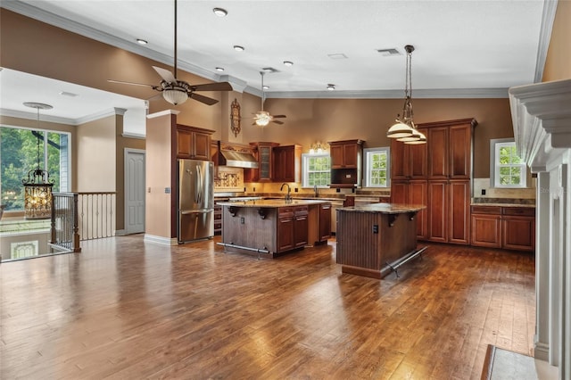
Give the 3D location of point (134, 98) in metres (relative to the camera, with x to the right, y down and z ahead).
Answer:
(-3.07, -1.85, 6.73)

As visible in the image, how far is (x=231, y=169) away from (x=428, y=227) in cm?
510

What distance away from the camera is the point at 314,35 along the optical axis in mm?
5250

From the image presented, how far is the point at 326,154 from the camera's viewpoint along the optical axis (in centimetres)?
884

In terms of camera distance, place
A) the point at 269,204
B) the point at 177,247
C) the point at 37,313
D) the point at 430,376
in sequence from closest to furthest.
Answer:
the point at 430,376 → the point at 37,313 → the point at 269,204 → the point at 177,247

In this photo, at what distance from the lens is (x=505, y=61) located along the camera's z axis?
5.45 metres

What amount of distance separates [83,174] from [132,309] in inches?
302

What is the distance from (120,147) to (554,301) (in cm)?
880

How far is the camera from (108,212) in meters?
8.01

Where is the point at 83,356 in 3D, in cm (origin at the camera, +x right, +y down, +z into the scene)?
(-144, 119, 237)

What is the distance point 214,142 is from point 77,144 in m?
4.58

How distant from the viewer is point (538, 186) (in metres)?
2.26

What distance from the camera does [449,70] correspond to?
609 cm

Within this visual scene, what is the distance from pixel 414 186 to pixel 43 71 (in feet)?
23.6

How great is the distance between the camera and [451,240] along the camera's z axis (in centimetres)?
677

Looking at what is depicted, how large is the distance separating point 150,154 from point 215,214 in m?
2.00

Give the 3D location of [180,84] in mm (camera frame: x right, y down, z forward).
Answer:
(-1258, -1269, 3984)

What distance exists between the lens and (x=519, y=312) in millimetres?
3258

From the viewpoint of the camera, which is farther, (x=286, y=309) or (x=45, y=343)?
(x=286, y=309)

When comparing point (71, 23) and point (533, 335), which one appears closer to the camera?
point (533, 335)

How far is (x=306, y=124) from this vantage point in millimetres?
9102

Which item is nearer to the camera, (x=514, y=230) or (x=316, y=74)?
(x=514, y=230)

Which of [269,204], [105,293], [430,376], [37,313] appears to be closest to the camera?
[430,376]
